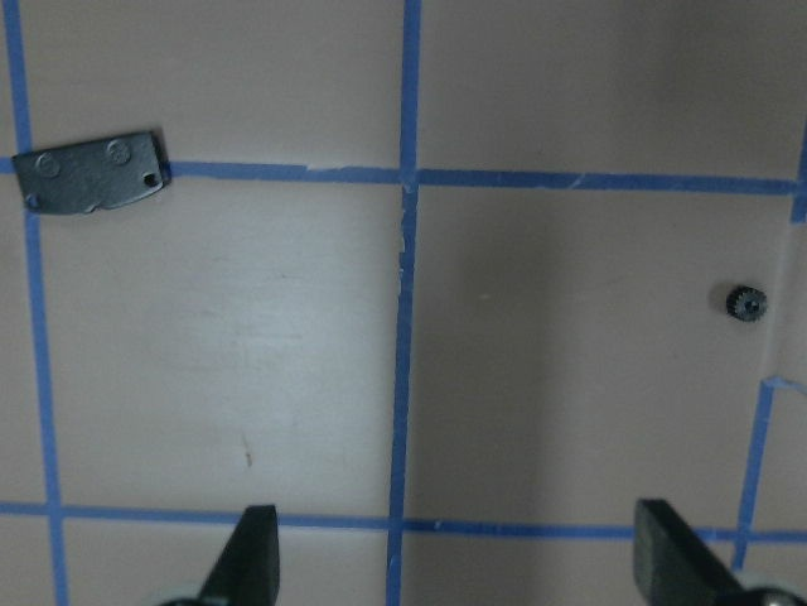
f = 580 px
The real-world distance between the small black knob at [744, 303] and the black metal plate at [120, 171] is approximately 39.8cm.
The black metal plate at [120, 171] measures 3.9cm across.
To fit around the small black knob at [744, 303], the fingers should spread 2.5cm.
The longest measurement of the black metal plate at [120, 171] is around 8.9cm.
